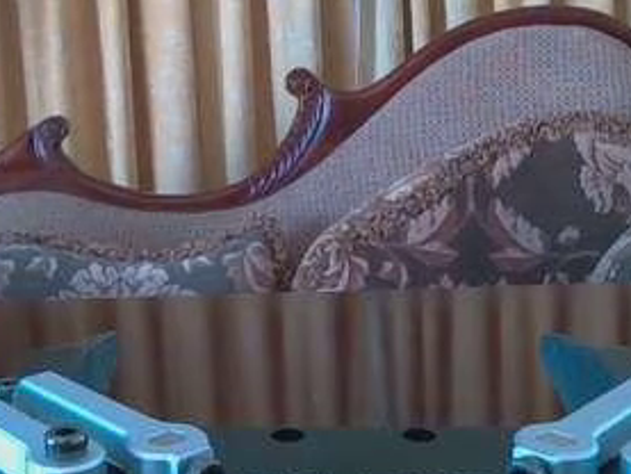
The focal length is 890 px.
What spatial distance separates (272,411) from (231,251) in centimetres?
125.3

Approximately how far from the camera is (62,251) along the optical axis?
1.777 m

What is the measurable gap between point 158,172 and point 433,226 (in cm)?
108.6

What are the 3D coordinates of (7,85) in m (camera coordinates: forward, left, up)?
(2.510, 0.884, 0.436)

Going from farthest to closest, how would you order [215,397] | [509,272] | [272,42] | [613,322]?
[272,42]
[509,272]
[613,322]
[215,397]

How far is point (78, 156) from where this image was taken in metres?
2.519

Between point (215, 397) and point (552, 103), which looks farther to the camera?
point (552, 103)

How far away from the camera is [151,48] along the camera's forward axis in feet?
8.037

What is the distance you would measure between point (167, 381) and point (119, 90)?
201.5 cm

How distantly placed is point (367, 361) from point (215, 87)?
1958mm

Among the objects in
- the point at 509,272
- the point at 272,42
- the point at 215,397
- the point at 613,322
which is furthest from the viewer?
the point at 272,42

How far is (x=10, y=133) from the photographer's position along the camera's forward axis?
2529mm

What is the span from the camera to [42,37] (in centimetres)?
246.7

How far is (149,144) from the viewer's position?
2.518m

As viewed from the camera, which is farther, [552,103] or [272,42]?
[272,42]

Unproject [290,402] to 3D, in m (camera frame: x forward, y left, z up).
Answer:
(0.545, 0.015, -0.098)

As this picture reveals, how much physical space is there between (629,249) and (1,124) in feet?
5.926

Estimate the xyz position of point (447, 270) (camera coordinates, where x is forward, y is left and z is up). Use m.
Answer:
(1.664, -0.242, -0.058)

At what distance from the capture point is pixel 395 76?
1.946 metres

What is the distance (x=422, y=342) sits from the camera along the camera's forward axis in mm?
636

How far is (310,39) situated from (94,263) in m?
0.968

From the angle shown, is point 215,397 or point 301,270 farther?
point 301,270

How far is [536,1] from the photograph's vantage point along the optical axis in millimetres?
2414
